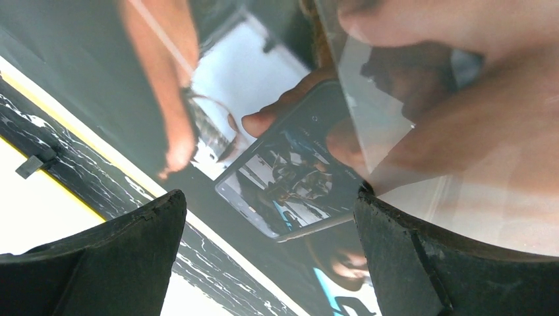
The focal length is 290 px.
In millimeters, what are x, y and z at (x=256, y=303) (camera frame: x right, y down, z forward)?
(-23, 190, 376)

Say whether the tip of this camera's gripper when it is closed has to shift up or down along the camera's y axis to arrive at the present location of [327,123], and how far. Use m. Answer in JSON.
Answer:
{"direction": "up", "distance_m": 0.034}

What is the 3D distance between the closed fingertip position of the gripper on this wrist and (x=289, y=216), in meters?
0.048

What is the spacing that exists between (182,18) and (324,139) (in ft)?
0.269

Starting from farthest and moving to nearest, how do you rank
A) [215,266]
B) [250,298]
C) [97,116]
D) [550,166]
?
[250,298] → [215,266] → [97,116] → [550,166]

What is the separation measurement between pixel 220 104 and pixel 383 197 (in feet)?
0.314

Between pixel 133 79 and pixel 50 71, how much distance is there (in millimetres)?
82

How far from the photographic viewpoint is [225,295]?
420 mm

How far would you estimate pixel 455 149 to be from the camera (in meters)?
0.108

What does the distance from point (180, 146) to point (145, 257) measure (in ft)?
0.328

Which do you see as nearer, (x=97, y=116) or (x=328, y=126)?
(x=328, y=126)

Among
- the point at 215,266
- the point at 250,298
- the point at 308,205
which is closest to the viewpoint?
the point at 308,205

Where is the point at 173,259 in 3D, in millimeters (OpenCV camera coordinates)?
(-47, 46, 132)

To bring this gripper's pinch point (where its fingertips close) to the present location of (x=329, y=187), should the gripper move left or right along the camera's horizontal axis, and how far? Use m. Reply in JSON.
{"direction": "right", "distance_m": 0.032}

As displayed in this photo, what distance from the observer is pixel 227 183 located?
0.643 ft

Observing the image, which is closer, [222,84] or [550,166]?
[550,166]

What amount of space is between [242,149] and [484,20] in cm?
11.9

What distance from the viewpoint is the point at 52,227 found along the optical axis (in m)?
0.322

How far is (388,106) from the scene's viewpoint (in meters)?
0.109

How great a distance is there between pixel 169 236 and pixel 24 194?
0.949 feet

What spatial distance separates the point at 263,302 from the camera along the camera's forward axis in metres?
0.358

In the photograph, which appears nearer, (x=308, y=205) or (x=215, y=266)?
(x=308, y=205)

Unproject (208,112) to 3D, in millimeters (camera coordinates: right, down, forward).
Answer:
(-36, -26, 155)

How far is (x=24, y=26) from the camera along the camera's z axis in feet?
0.570

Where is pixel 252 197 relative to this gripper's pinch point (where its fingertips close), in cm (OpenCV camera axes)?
(-1.3, 0.7, 4.5)

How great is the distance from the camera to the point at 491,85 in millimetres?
89

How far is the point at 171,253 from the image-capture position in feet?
0.419
